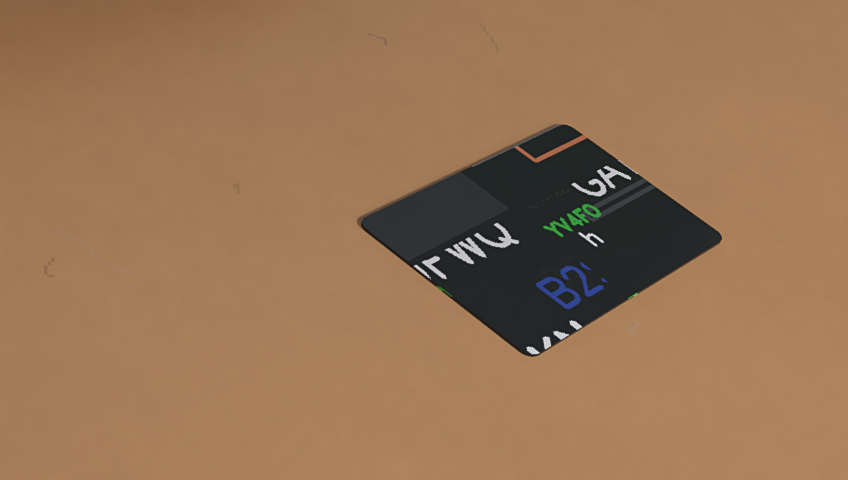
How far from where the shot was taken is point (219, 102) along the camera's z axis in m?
0.486

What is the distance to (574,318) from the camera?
1.507 feet

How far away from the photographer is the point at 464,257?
0.465 meters

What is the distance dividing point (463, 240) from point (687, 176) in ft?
0.271

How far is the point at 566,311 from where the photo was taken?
460 millimetres

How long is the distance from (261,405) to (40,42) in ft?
0.418

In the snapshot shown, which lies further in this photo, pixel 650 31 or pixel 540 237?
pixel 650 31

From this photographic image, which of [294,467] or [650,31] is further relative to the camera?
[650,31]

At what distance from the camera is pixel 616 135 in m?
0.530

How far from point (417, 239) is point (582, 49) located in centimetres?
11.9

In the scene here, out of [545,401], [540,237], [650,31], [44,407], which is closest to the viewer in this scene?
[44,407]

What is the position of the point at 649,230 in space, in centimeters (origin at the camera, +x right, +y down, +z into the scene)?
(5.6, -0.2, 49.7)

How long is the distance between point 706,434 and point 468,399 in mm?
56

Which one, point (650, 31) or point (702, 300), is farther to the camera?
point (650, 31)

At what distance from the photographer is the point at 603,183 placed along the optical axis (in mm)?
508

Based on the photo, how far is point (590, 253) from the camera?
48.2cm

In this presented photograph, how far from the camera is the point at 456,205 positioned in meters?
0.481

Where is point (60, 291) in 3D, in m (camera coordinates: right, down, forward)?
(-0.076, 0.011, 0.415)

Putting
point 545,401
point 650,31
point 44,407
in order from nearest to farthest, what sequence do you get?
point 44,407, point 545,401, point 650,31

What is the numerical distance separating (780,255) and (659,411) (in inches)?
3.25

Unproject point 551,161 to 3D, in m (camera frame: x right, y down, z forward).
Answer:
(0.033, -0.020, 0.509)

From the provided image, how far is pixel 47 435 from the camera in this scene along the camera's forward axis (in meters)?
0.381

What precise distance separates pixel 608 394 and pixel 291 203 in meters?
0.086
